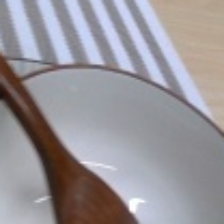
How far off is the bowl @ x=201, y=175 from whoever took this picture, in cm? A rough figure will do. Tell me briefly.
Seen from the camera, the bowl @ x=201, y=175 lies at a depth of 20 cm.
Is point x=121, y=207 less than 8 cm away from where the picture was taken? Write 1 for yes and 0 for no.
0
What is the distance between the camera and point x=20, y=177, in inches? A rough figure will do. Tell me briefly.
The estimated depth of point x=20, y=177 from the camera is 7 in.
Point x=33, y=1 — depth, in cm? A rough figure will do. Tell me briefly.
Point x=33, y=1 is at a depth of 32 cm.
